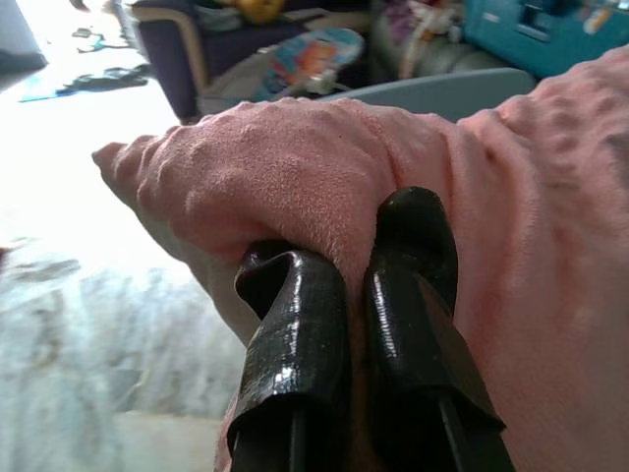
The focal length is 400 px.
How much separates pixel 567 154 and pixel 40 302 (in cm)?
132.1

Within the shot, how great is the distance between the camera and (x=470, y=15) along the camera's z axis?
1.191 metres

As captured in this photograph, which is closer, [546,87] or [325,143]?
[325,143]

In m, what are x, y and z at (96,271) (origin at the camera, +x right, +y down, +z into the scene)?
(-0.667, 0.115, 1.194)

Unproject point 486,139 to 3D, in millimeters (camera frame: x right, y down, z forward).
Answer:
(69, -39, 164)

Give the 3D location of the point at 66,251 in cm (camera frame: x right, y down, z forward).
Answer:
(-80.1, 5.6, 126.0)

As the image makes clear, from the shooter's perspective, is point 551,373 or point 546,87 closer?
point 551,373

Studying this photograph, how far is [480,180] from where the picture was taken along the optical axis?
0.132m

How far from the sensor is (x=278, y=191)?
0.304 ft

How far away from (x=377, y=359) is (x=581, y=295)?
73mm

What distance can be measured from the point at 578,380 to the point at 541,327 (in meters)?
0.013

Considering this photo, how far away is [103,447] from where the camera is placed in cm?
84.7

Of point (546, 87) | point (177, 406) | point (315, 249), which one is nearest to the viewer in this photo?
point (315, 249)

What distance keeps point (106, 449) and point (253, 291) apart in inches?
38.56

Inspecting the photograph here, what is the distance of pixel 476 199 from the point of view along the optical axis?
123 mm

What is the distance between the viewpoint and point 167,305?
1.096 meters

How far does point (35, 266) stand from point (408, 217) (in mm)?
1435

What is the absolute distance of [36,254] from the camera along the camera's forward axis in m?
1.252

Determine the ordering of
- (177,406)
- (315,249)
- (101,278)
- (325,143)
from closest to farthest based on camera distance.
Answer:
(315,249)
(325,143)
(177,406)
(101,278)

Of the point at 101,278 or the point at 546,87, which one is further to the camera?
the point at 101,278

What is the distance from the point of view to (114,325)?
1.053 m

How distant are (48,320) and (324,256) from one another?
1.252 metres

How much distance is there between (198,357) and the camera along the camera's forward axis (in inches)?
38.67
